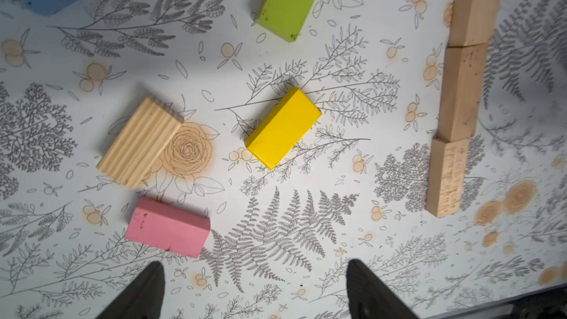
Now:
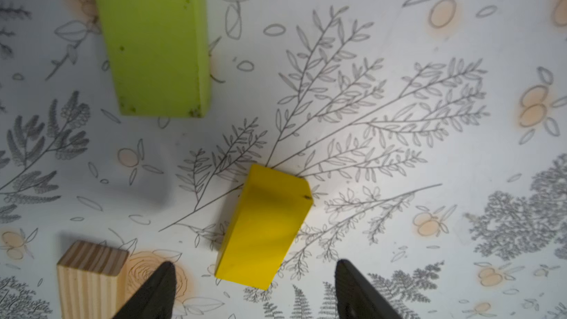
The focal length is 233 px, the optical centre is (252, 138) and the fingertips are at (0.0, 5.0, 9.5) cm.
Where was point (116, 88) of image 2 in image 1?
[254, 6]
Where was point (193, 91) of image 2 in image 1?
[299, 25]
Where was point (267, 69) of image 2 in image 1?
[321, 39]
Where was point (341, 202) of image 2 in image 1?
[324, 132]
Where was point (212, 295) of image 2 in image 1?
[220, 179]
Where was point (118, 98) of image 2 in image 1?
[250, 12]
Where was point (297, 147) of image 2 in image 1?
[317, 87]
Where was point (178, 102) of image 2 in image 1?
[288, 27]
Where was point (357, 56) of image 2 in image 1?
[358, 53]
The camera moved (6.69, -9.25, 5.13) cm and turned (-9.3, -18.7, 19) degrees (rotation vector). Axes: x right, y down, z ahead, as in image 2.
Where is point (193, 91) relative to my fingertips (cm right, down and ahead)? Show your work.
Same point in image 1: (299, 25)
Lens distortion: small
With the camera's turn undone = (299, 25) rotated by (9.3, 18.7, -19) degrees = (338, -68)
Shift in y = -68 - 91 = -159 px
Pixels from centre = -68 - 138 = -206 px
Depth = (focal length * move down - pixels from centre * move ahead) / shift = (233 * (-9.25) - (-206) * 5.13) / (-159) = (-2155.25 - (-1056.78)) / (-159) = -1098.47 / (-159) = 6.9 cm
Right of the camera = (x - centre x) * depth / focal length = (193 - 252) * 6.9 / 233 = -1.7 cm
Down from the camera = (y - centre y) * depth / focal length = (91 - 138) * 6.9 / 233 = -1.4 cm
From the fingertips = (right, down, depth) - fingertips = (-1.7, -1.4, 6.9) - (0.0, 5.0, 9.5) = (-1.7, -6.4, -2.6) cm
If I closed now, would that point be between the fingertips? no
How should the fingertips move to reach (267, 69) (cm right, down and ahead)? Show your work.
Same point in image 1: (321, 39)
Lens distortion: small
With the camera's turn undone = (321, 39) rotated by (9.3, 18.7, -19) degrees = (371, -66)
Shift in y = -66 - 69 = -135 px
Pixels from centre = -66 - 138 = -204 px
Depth = (focal length * move down - pixels from centre * move ahead) / shift = (233 * (-9.25) - (-204) * 5.13) / (-135) = (-2155.25 - (-1046.52)) / (-135) = -1108.73 / (-135) = 8.2 cm
Right of the camera = (x - centre x) * depth / focal length = (267 - 252) * 8.2 / 233 = 0.5 cm
Down from the camera = (y - centre y) * depth / focal length = (69 - 138) * 8.2 / 233 = -2.4 cm
From the fingertips = (right, down, depth) - fingertips = (0.5, -2.4, 8.2) - (0.0, 5.0, 9.5) = (0.5, -7.4, -1.3) cm
If I closed now, would that point be between the fingertips? no
